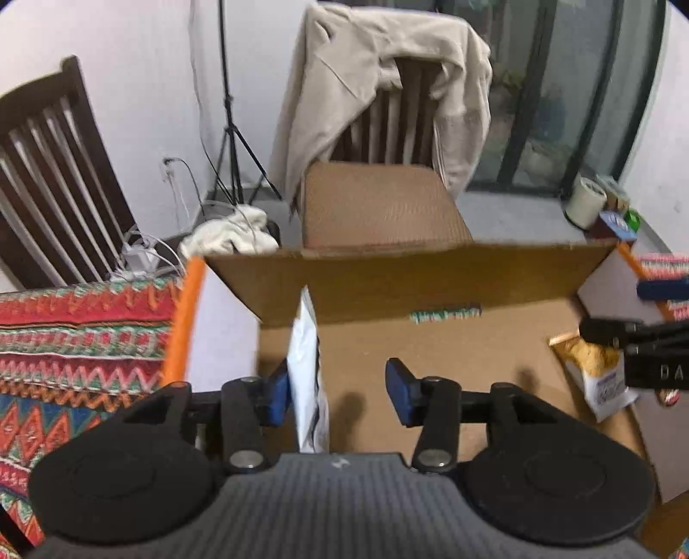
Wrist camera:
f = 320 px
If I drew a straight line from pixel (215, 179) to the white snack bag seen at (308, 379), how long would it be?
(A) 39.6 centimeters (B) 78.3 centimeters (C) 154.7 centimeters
C
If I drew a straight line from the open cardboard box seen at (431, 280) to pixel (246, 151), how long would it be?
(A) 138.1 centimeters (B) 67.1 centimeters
A
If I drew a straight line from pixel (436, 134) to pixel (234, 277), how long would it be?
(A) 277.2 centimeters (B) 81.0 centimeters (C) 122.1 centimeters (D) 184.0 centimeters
B
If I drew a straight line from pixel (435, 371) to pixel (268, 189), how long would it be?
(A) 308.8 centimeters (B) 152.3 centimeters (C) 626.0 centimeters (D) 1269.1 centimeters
B
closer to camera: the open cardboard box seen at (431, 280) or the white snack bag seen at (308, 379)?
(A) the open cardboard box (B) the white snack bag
B
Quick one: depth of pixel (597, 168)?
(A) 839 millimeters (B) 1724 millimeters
B
